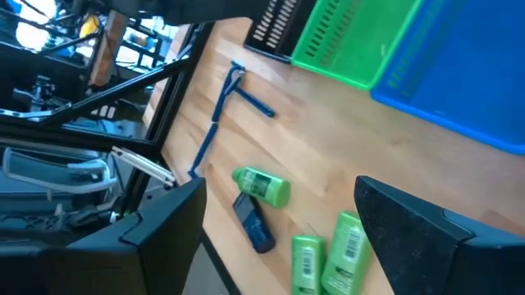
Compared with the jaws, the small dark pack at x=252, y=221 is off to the left.
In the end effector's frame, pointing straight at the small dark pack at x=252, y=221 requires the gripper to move down.
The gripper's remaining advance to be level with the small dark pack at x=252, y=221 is 205 mm.
